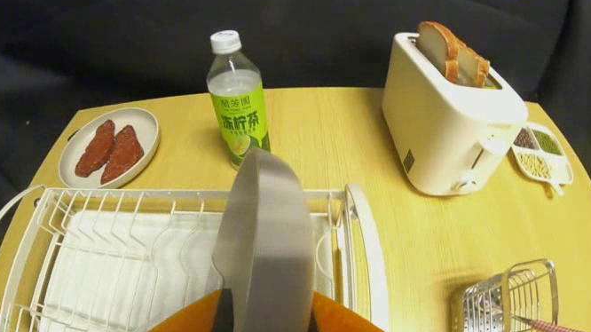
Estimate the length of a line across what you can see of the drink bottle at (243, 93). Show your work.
Physical size ≈ 5.6 cm
Edge pixels: (212, 102), (262, 88)
Apparent size = √((262 - 212)² + (102 - 88)²) = 52 px
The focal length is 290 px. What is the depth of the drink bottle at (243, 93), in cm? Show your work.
Depth = focal length × physical size / apparent size = 290 × 5.6 / 52 = 31.2 cm
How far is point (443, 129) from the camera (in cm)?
25.9
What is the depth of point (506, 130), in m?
0.230
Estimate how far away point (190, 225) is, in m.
0.335
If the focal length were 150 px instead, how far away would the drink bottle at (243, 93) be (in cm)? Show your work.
Depth = focal length × physical size / apparent size = 150 × 5.6 / 52 = 16.2 cm
